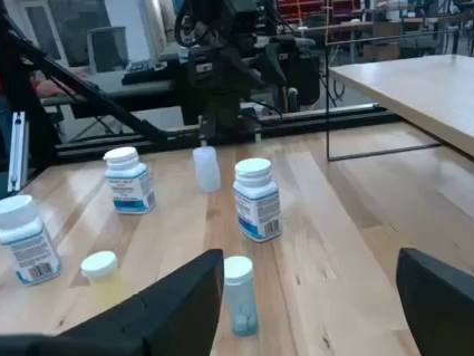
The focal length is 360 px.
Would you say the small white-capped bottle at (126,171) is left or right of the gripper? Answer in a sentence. In this image, the small white-capped bottle at (126,171) sits on the gripper's left.
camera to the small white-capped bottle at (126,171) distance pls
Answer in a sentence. The z-distance from the camera to the small white-capped bottle at (126,171) is 46.8 cm.
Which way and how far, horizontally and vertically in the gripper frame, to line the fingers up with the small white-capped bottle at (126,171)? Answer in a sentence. It's 20.9 cm to the left and 7.0 cm down in the gripper's frame.
